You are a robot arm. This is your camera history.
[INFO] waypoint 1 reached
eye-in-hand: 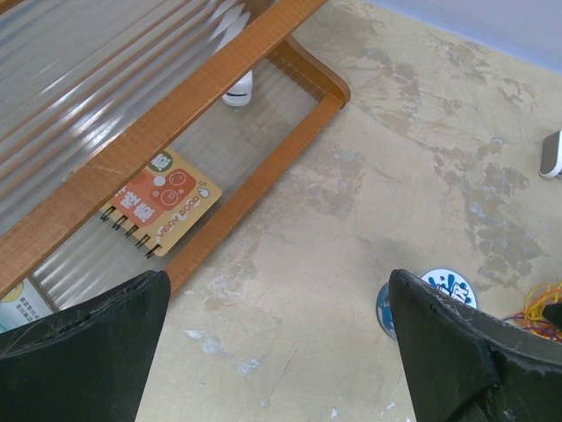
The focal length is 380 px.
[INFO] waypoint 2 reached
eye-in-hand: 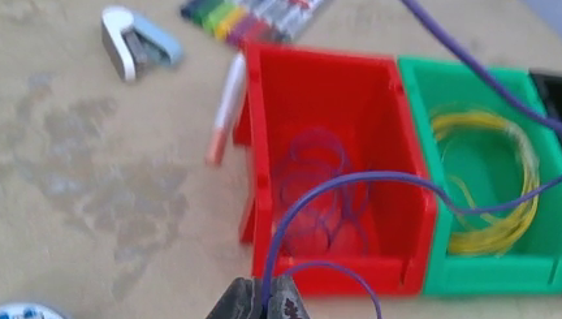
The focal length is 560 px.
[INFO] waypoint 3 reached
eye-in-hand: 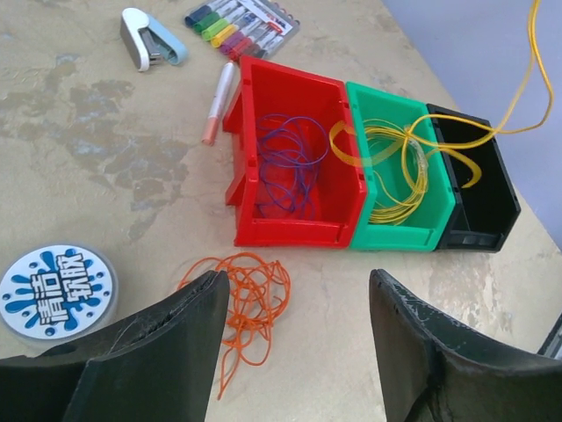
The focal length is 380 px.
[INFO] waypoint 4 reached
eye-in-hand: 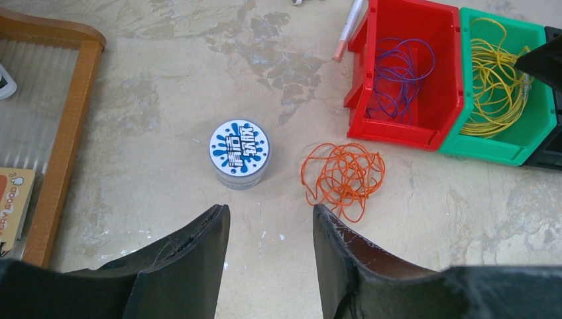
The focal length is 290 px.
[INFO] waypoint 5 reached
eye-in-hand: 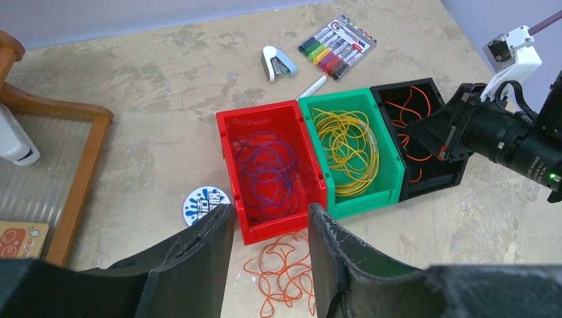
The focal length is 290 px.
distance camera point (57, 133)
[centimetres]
42.2 centimetres
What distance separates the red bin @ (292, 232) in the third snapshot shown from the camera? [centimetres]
36.0 centimetres
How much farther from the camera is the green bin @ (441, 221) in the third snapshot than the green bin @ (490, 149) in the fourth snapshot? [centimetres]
5.5 centimetres
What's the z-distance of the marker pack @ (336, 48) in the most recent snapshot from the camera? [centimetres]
55.6 centimetres
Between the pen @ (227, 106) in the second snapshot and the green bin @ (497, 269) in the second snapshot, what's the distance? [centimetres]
24.7 centimetres
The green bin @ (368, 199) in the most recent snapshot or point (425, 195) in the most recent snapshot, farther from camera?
Point (425, 195) in the most recent snapshot
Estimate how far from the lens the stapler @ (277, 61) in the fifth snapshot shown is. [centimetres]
51.6 centimetres
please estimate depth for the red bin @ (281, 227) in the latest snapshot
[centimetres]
38.8 centimetres
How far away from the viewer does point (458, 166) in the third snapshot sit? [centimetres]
52.6 centimetres
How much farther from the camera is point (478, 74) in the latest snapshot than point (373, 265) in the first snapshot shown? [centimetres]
23.2 centimetres
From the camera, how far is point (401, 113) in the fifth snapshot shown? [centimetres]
49.5 centimetres
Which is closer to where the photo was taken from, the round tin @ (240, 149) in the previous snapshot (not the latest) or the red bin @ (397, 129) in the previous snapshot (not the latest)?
The round tin
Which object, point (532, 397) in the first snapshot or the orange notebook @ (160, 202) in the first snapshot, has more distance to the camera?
The orange notebook @ (160, 202) in the first snapshot
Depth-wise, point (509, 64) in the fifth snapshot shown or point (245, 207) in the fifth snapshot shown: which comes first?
Point (509, 64) in the fifth snapshot shown
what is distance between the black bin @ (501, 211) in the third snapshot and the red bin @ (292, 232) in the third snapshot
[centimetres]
30.3 centimetres
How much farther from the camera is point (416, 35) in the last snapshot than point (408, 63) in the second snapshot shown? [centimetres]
18.0 centimetres
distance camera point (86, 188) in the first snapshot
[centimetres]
19.8 centimetres
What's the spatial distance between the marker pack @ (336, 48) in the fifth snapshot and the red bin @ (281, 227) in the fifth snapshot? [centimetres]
37.0 centimetres
